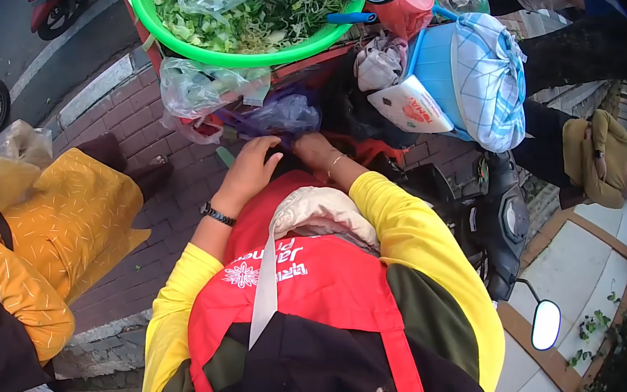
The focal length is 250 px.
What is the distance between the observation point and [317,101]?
61.4 cm

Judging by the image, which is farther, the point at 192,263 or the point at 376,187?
the point at 376,187

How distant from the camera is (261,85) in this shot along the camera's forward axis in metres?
0.357

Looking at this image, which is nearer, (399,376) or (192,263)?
(399,376)

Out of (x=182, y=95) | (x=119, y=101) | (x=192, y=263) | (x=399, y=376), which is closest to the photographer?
(x=399, y=376)

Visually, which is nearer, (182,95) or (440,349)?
(440,349)

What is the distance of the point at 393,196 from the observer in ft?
1.403

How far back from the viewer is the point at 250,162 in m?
0.407

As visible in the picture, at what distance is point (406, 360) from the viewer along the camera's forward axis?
0.523 feet

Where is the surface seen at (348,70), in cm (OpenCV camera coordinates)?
(7.5, -25.9, 47.1)

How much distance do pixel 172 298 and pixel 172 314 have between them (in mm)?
34

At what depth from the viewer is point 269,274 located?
268mm

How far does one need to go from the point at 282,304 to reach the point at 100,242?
53.4cm

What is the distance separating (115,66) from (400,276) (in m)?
1.530

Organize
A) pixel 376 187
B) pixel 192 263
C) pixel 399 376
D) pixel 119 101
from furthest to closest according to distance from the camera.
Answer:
pixel 119 101
pixel 376 187
pixel 192 263
pixel 399 376

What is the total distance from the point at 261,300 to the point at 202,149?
1171 mm

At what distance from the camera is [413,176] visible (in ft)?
3.307

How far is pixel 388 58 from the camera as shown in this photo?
427 mm

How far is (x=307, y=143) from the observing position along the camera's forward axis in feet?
1.823

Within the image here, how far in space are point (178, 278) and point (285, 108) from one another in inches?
18.15

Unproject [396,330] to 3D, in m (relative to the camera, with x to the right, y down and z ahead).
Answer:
(0.074, 0.113, 0.185)

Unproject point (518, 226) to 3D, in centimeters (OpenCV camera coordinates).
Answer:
(55.1, 6.8, 50.5)

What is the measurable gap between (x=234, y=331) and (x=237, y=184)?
24.3 centimetres
